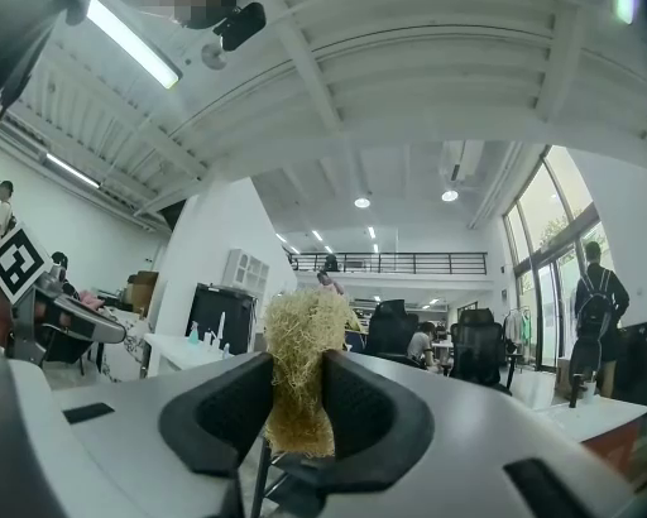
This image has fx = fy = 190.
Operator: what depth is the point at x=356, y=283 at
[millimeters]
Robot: About 6566 mm.
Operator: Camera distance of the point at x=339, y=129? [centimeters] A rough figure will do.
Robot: Approximately 145 cm.
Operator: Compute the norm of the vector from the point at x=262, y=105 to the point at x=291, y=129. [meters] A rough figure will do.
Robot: Close to 0.36 m.
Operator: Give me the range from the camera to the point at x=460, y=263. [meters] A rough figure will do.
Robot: I'd say 5.82 m.
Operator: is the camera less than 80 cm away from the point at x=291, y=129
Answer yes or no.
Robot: No.
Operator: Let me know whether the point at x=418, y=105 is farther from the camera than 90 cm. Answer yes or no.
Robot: Yes.
